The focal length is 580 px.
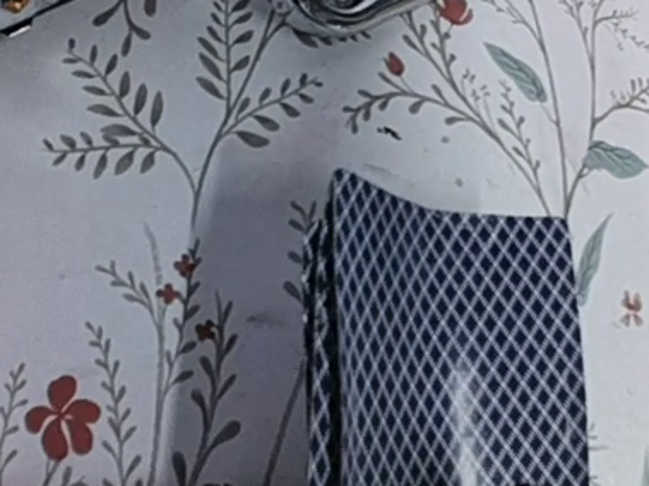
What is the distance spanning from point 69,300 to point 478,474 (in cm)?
8.1

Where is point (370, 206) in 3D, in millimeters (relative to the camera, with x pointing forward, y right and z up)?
(106, 8, 7)

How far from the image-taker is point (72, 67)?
11.4cm

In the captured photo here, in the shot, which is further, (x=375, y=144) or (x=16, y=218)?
(x=375, y=144)

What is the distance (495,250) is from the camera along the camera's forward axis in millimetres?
113

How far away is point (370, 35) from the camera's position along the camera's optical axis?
0.468 feet

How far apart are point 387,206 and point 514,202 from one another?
0.164ft

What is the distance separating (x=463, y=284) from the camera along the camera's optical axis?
0.108 m

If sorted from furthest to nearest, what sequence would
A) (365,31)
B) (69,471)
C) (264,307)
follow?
(365,31), (264,307), (69,471)

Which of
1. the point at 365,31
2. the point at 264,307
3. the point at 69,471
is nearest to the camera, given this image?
the point at 69,471

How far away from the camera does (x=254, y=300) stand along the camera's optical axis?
0.114 meters

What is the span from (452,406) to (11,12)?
0.108m

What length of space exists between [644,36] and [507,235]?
13.4 cm

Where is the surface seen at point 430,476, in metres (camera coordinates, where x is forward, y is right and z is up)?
(0.093, 0.018, -0.040)

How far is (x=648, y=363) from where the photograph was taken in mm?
143

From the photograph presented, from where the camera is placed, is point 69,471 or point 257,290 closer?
point 69,471

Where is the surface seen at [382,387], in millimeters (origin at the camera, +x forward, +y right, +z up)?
(95, 9, -24)

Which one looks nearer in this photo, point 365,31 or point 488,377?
point 488,377

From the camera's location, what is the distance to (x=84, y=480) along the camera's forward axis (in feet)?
0.308

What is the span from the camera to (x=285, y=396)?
0.111 metres

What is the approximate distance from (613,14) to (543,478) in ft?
0.551

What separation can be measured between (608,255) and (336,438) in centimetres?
10.1

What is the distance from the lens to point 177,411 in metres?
0.103
